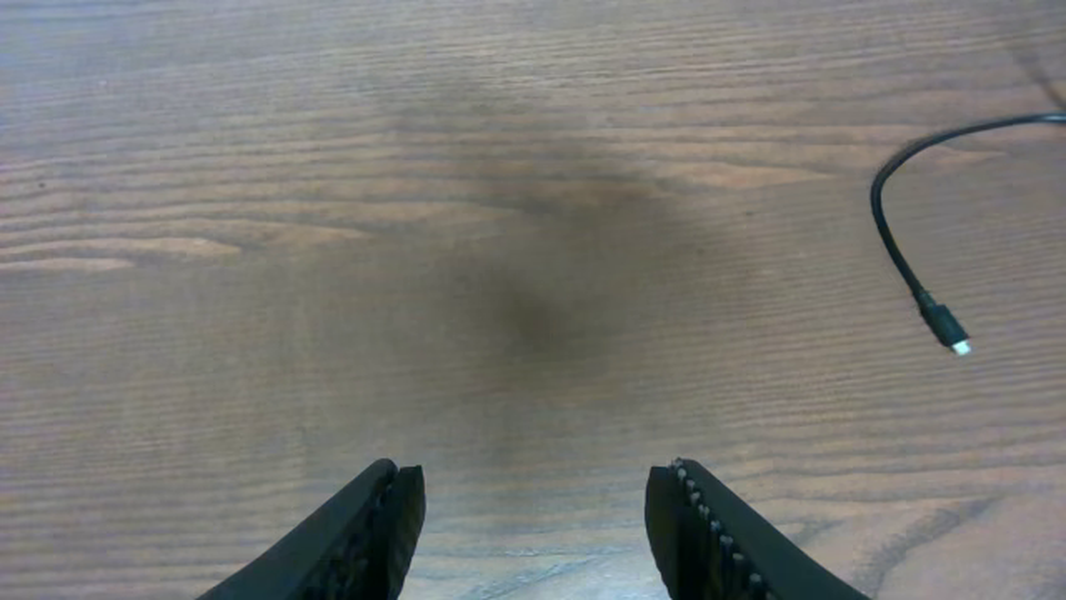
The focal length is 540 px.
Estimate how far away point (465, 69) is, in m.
0.344
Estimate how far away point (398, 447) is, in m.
0.266
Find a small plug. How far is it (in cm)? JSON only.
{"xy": [950, 332], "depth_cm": 28.1}
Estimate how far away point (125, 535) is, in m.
0.254
